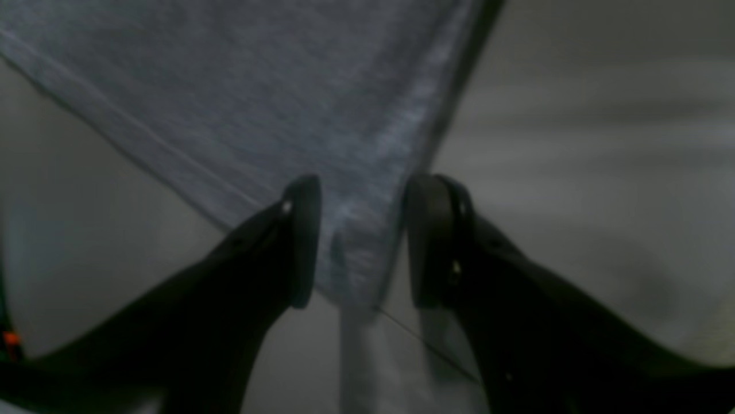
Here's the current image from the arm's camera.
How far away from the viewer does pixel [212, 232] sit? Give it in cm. 16.6
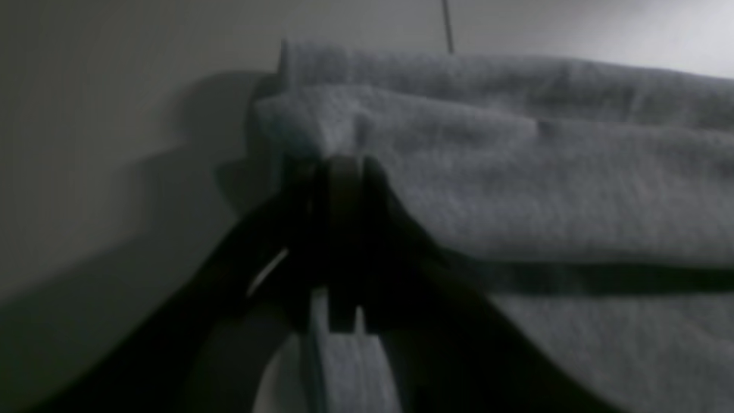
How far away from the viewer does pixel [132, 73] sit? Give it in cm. 11.7
